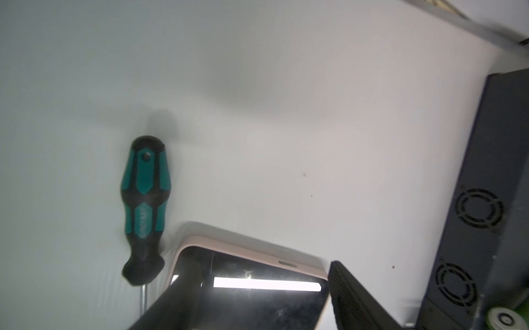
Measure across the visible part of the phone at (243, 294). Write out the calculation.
True size: about 14.9 cm
Endpoints: (168, 274), (320, 316)
Size in pixels = sqrt((320 - 168)^2 + (316 - 274)^2) = 158 px
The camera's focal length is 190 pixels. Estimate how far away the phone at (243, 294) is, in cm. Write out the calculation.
Distance from the camera = focal length * true size / size in pixels = 190 * 14.9 / 158 = 17.9 cm
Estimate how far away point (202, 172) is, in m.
0.152
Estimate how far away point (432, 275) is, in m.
0.215
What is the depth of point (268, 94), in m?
0.154
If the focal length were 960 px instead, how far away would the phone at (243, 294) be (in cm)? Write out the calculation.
Distance from the camera = focal length * true size / size in pixels = 960 * 14.9 / 158 = 90.5 cm
